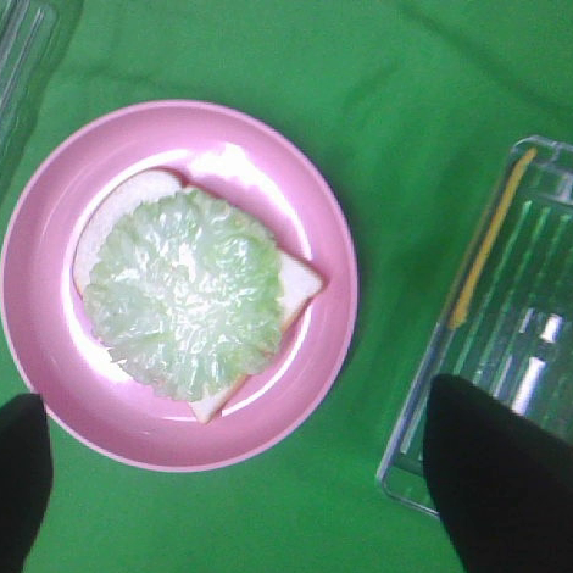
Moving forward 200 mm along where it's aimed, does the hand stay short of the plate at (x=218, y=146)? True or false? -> true
